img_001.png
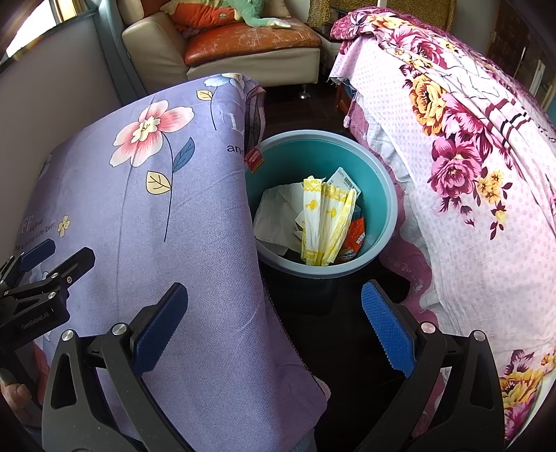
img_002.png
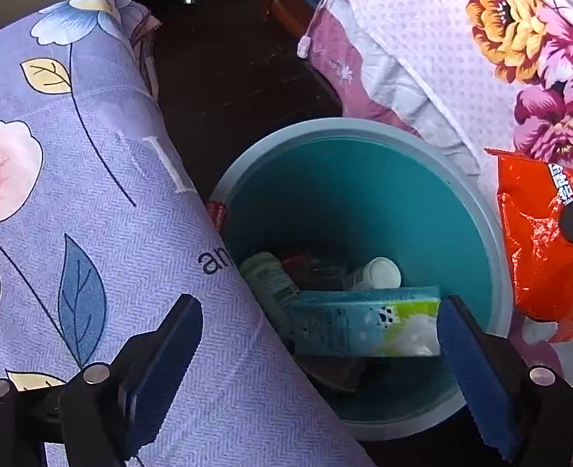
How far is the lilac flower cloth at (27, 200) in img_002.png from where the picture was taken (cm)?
~16.2 cm.

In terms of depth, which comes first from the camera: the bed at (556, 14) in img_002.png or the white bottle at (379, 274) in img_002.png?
The bed.

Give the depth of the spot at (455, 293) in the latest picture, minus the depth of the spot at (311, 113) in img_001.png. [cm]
-70.7 cm.

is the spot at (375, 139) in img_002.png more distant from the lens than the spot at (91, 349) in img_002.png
Yes.

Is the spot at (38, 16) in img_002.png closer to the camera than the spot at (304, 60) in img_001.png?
Yes.

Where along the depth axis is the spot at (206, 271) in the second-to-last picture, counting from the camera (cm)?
~18.5 cm.

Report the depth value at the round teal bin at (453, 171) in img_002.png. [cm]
~28.2 cm.

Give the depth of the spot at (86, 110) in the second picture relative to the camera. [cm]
~18.3 cm.

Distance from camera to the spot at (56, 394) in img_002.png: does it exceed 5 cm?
Yes.

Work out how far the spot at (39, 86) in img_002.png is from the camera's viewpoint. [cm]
~18.7 cm.

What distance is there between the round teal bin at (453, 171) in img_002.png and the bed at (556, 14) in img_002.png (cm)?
~20.3 cm.

